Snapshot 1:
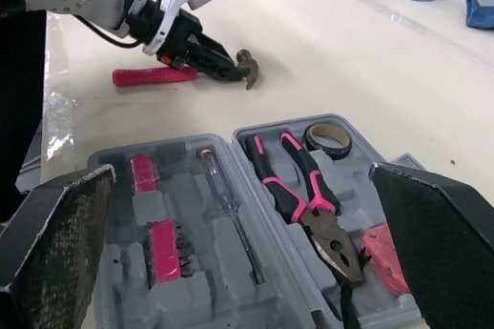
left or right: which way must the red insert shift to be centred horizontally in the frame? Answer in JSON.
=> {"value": "right"}
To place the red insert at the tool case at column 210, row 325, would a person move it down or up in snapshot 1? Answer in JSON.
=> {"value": "down"}
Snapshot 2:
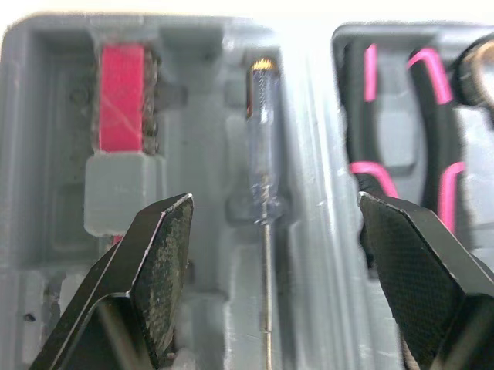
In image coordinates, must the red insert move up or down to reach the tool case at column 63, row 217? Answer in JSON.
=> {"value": "down"}
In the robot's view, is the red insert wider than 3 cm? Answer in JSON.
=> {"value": false}
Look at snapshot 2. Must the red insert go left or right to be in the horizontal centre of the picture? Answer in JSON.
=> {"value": "right"}
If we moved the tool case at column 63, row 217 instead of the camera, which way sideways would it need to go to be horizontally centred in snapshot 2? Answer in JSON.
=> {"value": "right"}
